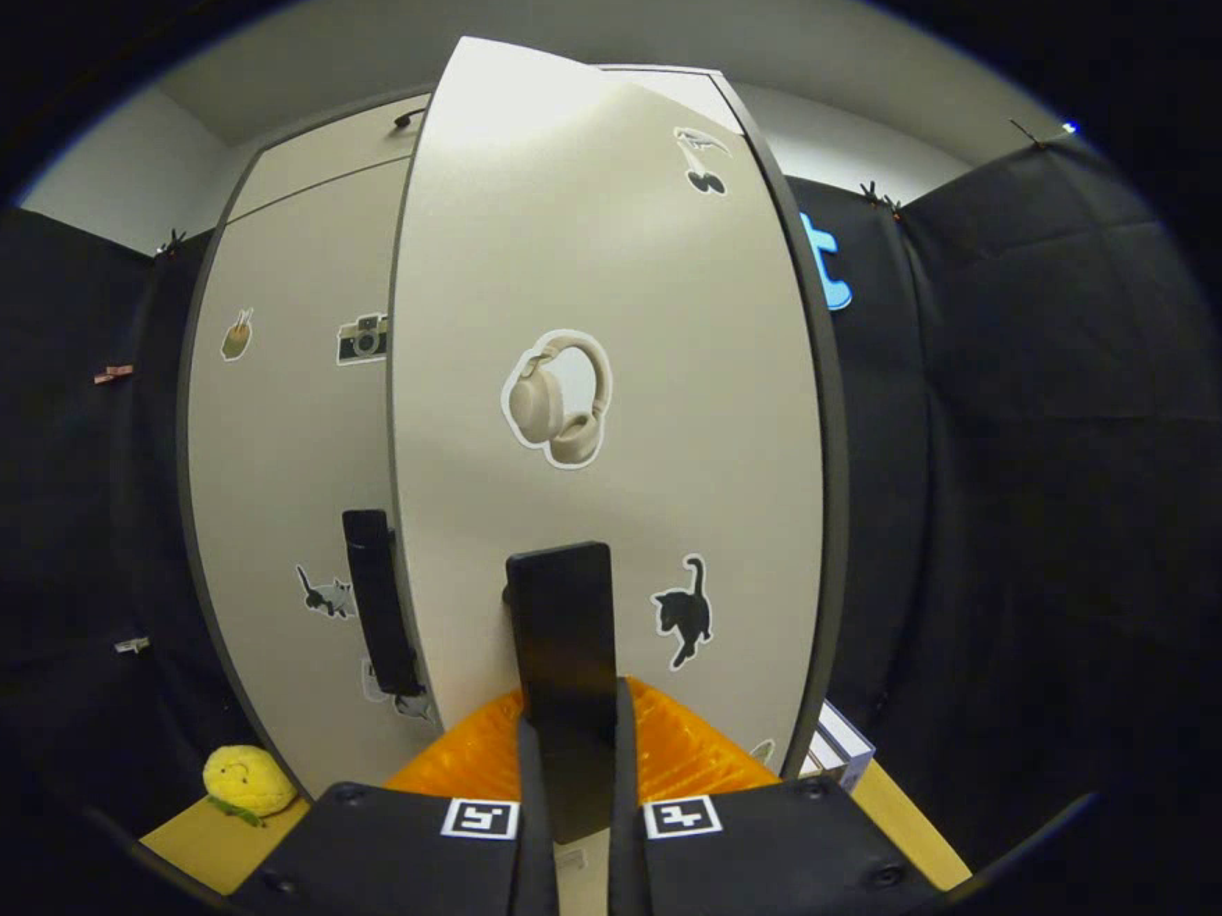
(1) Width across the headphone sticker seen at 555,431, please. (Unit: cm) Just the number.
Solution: 3.3
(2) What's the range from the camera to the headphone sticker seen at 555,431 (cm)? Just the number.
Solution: 13.0
